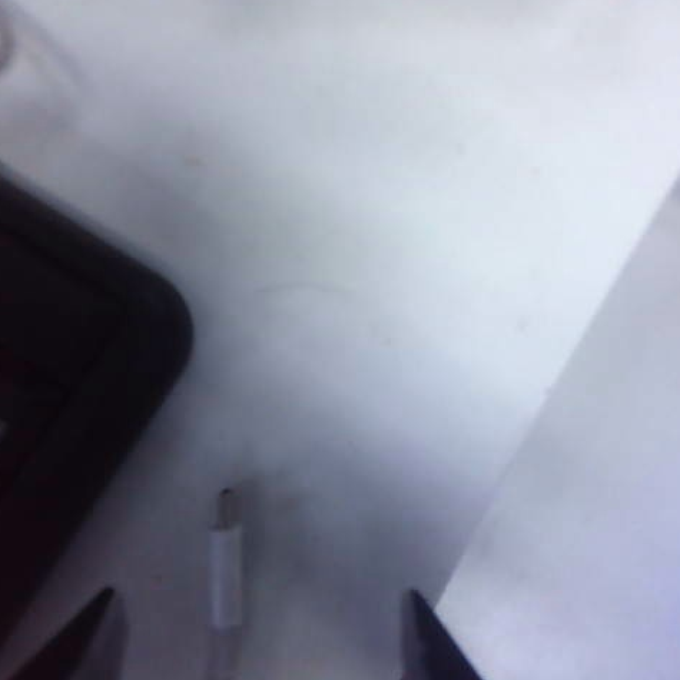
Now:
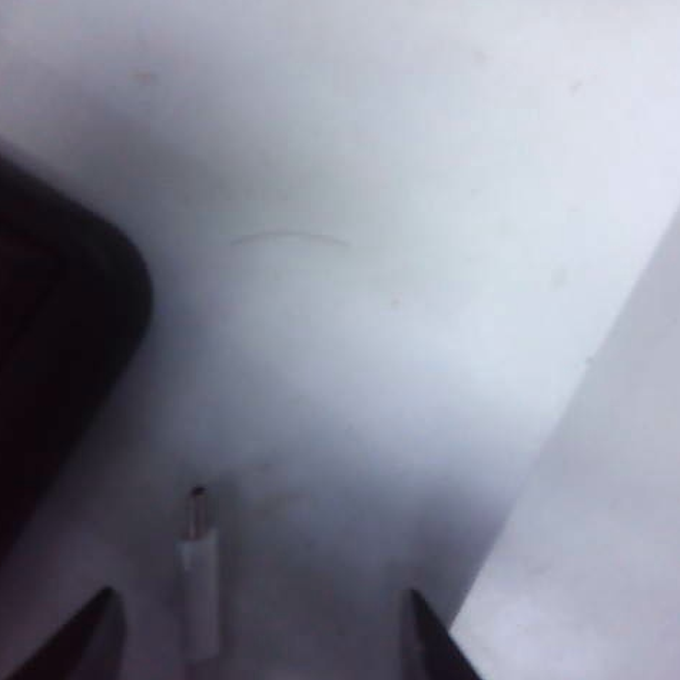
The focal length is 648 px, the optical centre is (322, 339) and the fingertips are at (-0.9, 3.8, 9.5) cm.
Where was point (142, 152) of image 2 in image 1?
[188, 220]
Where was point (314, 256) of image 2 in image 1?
[325, 303]
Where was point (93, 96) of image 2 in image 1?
[151, 176]
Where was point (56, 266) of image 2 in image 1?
[120, 311]
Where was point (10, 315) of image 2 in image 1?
[84, 348]
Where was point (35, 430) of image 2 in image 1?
[100, 439]
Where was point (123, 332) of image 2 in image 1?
[170, 363]
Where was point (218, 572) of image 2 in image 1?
[242, 561]
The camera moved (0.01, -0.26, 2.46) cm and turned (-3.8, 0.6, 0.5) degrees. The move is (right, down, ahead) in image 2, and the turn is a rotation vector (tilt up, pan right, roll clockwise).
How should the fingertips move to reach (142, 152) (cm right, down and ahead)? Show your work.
Match in image 1: (188, 220)
Lens distortion: small
Corrected for the turn = (188, 220) rotated by (3.8, -0.6, -0.5) degrees = (178, 176)
Disparity in x = 178 - 142 = 36 px
Pixels from centre = 178 - 322 = -144 px
Depth = (focal length × move right - pixels from centre × move ahead) / disparity = (648 × 0.01 - (-144) × 2.46) / 36 = (6.48 - (-354.24)) / 36 = 360.72 / 36 = 10.0 cm
Right of the camera = (x - centre x) × depth / focal length = (142 - 322) × 10.0 / 648 = -2.8 cm
Down from the camera = (y - centre y) × depth / focal length = (152 - 339) × 10.0 / 648 = -2.9 cm
From the fingertips = (right, down, depth) - fingertips = (-2.8, -2.9, 10.0) - (-0.9, 3.8, 9.5) = (-1.9, -6.7, 0.5) cm
Is that point where the fingertips would close? no
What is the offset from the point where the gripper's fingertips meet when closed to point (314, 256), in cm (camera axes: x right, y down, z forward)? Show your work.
Match in image 1: (325, 303)
Lens distortion: small
Corrected for the turn = (325, 303) rotated by (3.8, -0.6, -0.5) degrees = (318, 260)
Disparity in x = 318 - 314 = 4 px, too small to triangulate
Estimated depth ≈ 10.6 cm
Right of the camera = (x - centre x) × depth / focal length = (314 - 322) × 10.6 / 648 = -0.1 cm
Down from the camera = (y - centre y) × depth / focal length = (256 - 339) × 10.6 / 648 = -1.4 cm
From the fingertips = (right, down, depth) - fingertips = (-0.1, -1.4, 10.6) - (-0.9, 3.8, 9.5) = (0.8, -5.2, 1.1) cm
Is that point where the fingertips would close? no
